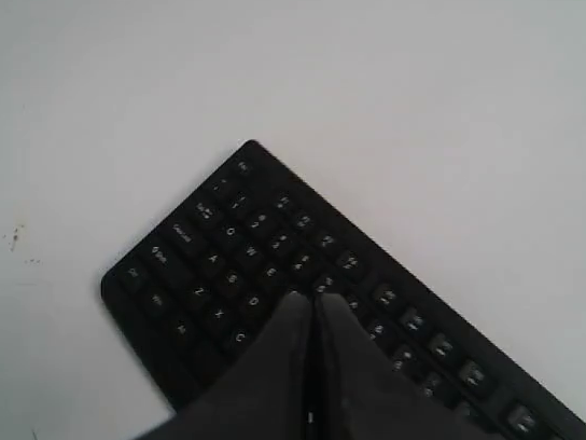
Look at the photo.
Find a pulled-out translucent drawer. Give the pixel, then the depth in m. No pulled-out translucent drawer visible.
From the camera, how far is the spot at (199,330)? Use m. 0.307
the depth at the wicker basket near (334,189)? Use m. Not in this picture.
